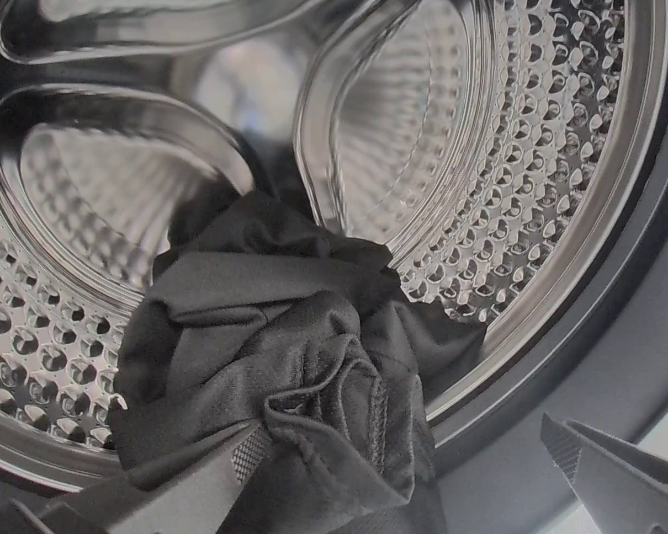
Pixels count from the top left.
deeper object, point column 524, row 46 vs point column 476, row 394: point column 524, row 46
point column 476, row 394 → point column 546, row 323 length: 5.3 cm
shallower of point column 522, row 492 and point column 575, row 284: point column 522, row 492
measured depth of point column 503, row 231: 26.1 cm
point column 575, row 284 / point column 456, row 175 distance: 25.5 cm
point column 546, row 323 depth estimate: 12.0 cm
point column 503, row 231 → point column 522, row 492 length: 24.3 cm
